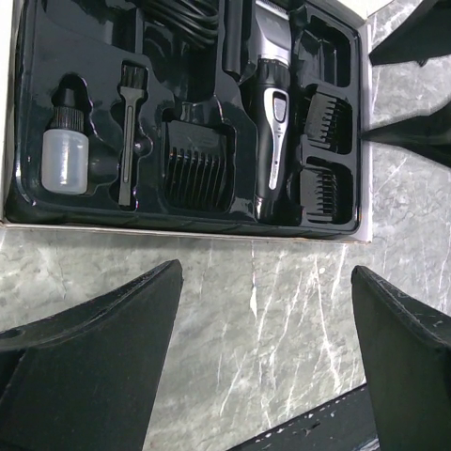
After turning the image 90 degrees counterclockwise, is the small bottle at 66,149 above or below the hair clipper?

below

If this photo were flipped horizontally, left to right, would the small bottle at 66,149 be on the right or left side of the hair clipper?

right

